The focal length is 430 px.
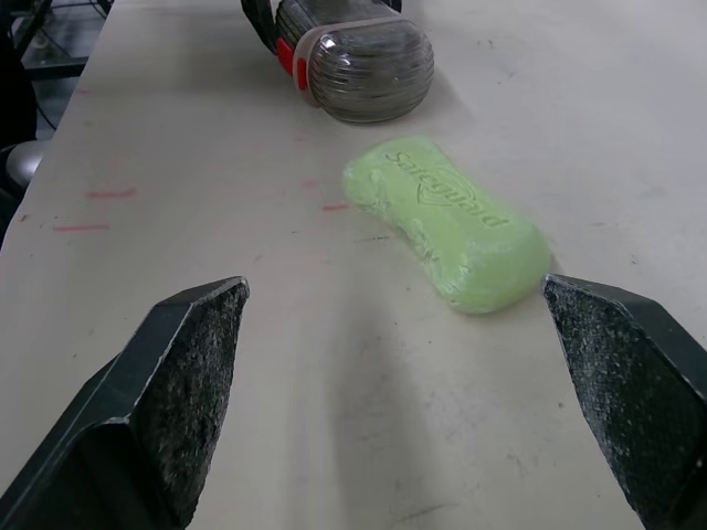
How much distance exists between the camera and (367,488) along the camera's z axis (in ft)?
0.395

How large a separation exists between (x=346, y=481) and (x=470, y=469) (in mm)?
36

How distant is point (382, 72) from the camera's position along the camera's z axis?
0.213 meters

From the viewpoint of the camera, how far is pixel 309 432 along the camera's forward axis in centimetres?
12.9

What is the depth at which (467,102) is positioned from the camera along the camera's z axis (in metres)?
0.263

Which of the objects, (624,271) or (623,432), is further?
(624,271)

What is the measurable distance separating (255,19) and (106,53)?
0.347 feet

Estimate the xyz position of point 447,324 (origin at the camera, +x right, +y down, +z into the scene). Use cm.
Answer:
(3.4, 2.2, 15.8)

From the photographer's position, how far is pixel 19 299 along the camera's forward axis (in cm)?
15.2

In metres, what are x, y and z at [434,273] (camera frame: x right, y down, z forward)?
(0.030, 0.003, 0.160)

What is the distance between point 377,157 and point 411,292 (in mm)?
57

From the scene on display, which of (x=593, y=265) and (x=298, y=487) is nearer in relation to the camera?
(x=298, y=487)

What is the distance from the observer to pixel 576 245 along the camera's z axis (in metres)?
0.191

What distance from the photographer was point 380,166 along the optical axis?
174mm

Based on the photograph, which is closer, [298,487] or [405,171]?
[298,487]

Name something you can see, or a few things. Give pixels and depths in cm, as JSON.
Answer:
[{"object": "soap", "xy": [446, 221], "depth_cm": 15.8}]

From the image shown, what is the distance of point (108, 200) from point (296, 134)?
0.319 ft

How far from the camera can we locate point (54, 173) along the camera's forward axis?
196 mm
